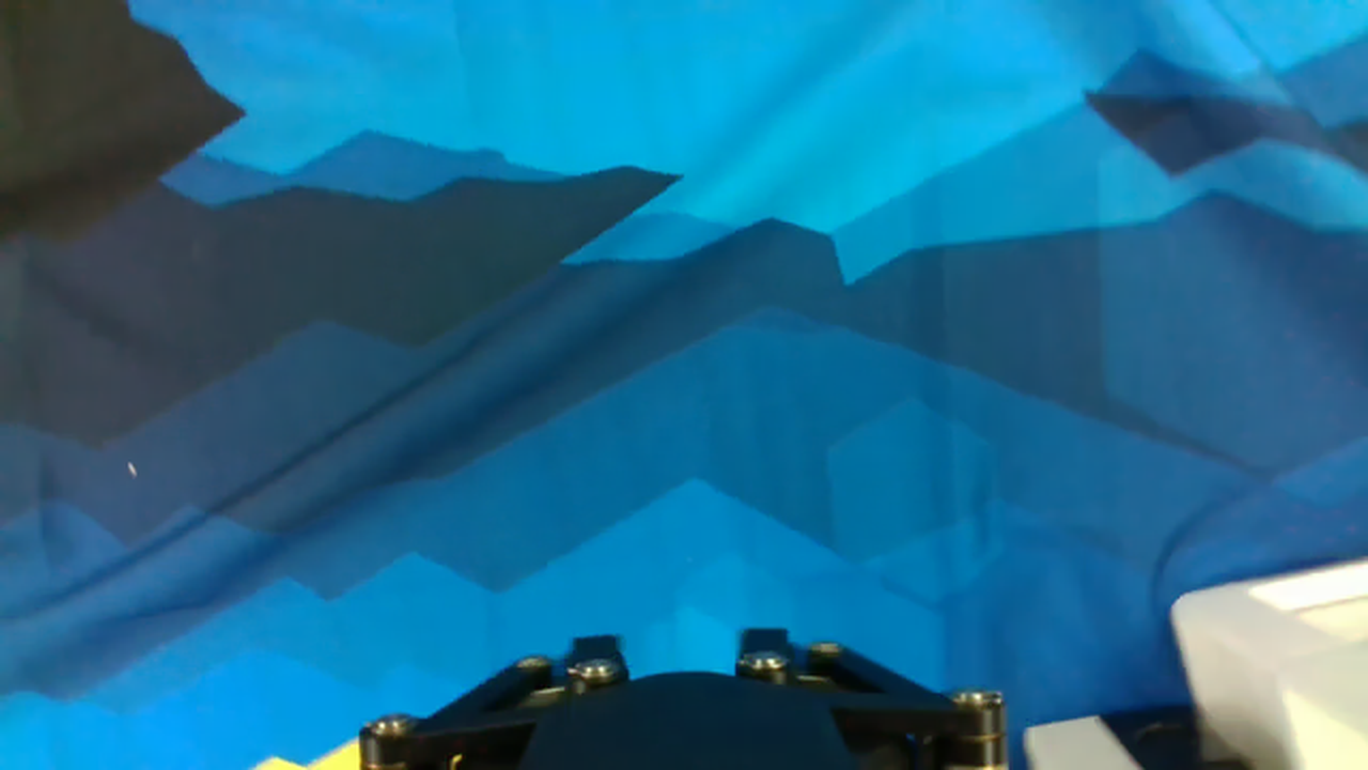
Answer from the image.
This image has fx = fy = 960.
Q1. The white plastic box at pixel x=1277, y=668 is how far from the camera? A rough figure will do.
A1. 13 inches

